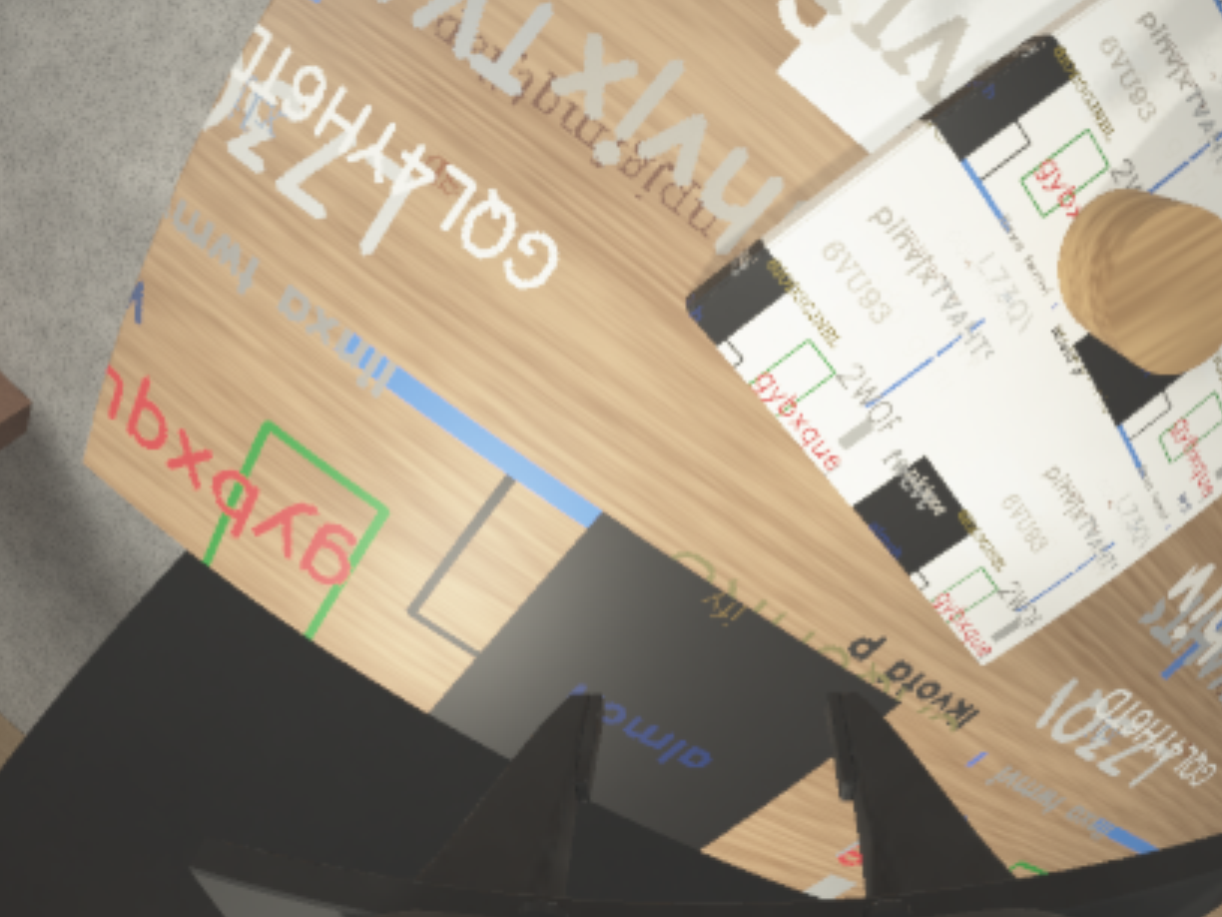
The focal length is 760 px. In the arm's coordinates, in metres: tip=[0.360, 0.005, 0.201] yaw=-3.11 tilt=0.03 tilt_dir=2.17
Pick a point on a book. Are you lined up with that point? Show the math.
Book: at (977, 328)
Spot straight below the gripper: (707, 435)
Gap right in the image ≈ 0.068 m
Gap up in the image ≈ 0.034 m
Image right, in the arm's axes = (cos(yaw), sin(yaw)) = (cos(-3.11), sin(-3.11)) = (-1.000, -0.032)
Image up, in the arm's axes = (-sin(yaw), cos(yaw)) = (0.032, -1.000)
Move = gap right · image right + gap up · image up = 0.068 · (-1.000, -0.032) + 0.034 · (0.032, -1.000) = (-0.067, -0.036) m
Goal = tip + move = (0.360, 0.005) + (-0.067, -0.036) = (0.293, -0.031) m
Distance to move = √((-0.067)² + (-0.036)²) = 0.076 m
Lined up (within 0.02 m)? 0.076 ≥ 0.02, so no
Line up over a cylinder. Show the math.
Cylinder: at (1151, 277)
Spot straight below the gripper: (707, 435)
Gap right in the image ≈ 0.100 m
Gap up in the image ≈ 0.055 m
Image right, in the arm's axes = (cos(yaw), sin(yaw)) = (cos(-3.11), sin(-3.11)) = (-1.000, -0.032)
Image up, in the arm's axes = (-sin(yaw), cos(yaw)) = (0.032, -1.000)
Move = gap right · image right + gap up · image up = 0.100 · (-1.000, -0.032) + 0.055 · (0.032, -1.000) = (-0.098, -0.058) m
Goal = tip + move = (0.360, 0.005) + (-0.098, -0.058) = (0.262, -0.053) m
Distance to move = √((-0.098)² + (-0.058)²) = 0.114 m
Lined up already (within 0.02 m)? 0.114 ≥ 0.02, so no
